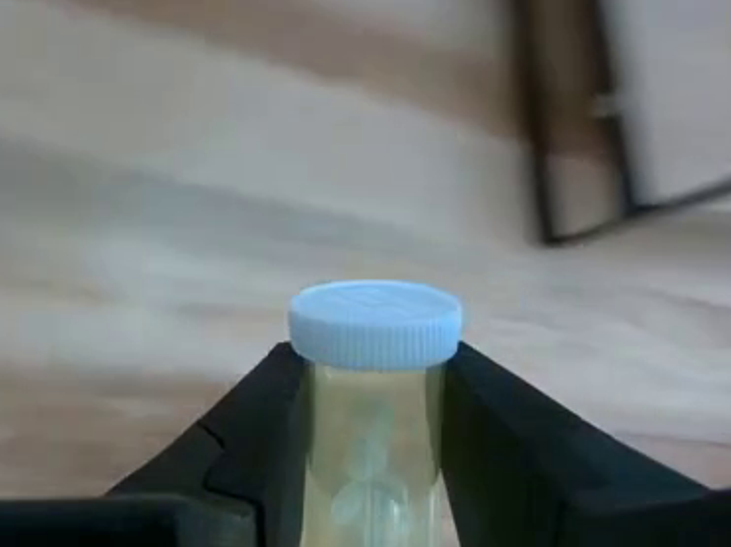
At what distance from the camera does point 495,516 appear?
a) 17.4 centimeters
b) 7.7 centimeters
c) 5.1 centimeters
d) 11.6 centimeters
b

Depth estimate for point 278,211, please.
a) 18.9 centimeters
b) 35.0 centimeters
c) 5.5 centimeters
d) 10.2 centimeters
a

How far does point 495,516 sit from point 278,211?
a) 8.3 centimeters
b) 12.8 centimeters
b

How far away from the viewer does point 164,357 sit?
a) 8.2 centimeters
b) 16.7 centimeters
b

Estimate the camera's range to point 651,376.
a) 11.2 centimeters
b) 5.1 centimeters
c) 24.3 centimeters
c

Work out how far point 412,443 is from the camera's viewpoint.
a) 26.4 centimeters
b) 5.8 centimeters
c) 16.0 centimeters
d) 9.7 centimeters
d

Which is at less depth: point 166,262 or point 436,16?
a) point 436,16
b) point 166,262
b

